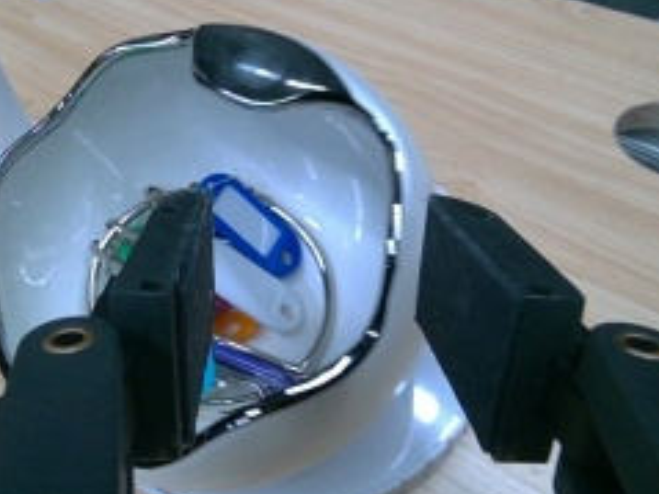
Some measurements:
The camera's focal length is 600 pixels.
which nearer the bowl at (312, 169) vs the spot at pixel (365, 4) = the bowl at (312, 169)
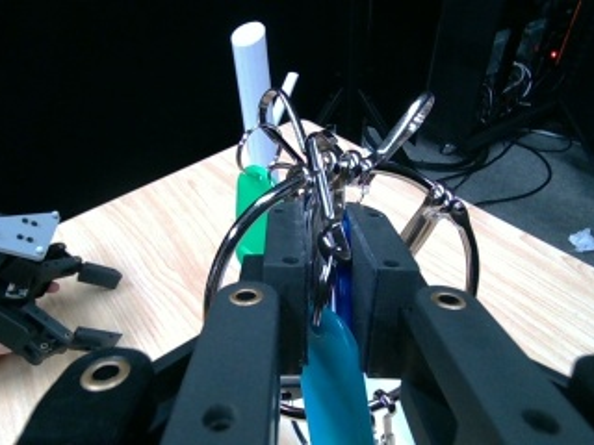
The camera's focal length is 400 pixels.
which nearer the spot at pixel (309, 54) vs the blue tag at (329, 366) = the blue tag at (329, 366)
